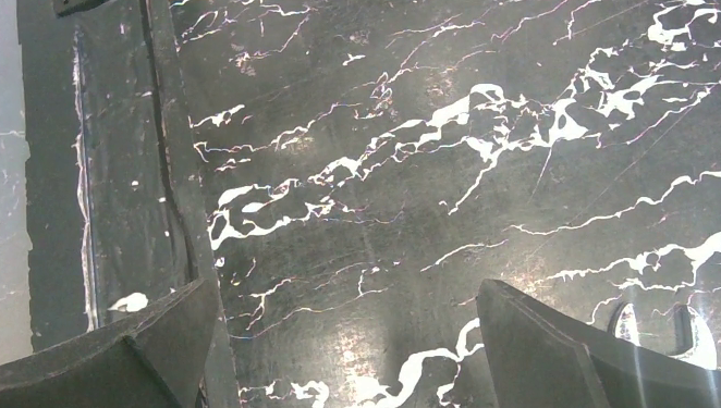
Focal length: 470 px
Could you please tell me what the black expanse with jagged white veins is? A marble-patterned surface
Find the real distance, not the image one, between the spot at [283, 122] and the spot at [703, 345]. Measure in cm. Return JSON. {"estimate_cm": 28.2}
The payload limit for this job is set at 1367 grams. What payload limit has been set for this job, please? The payload limit is 1367 grams.
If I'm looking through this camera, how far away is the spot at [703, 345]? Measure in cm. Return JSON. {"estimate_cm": 23.6}
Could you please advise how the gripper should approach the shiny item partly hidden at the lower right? Slowly, without scraping the surface
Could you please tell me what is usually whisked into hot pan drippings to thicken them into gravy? Flour or a cornstarch slurry
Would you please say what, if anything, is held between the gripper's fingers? Nothing is held between the gripper's fingers.
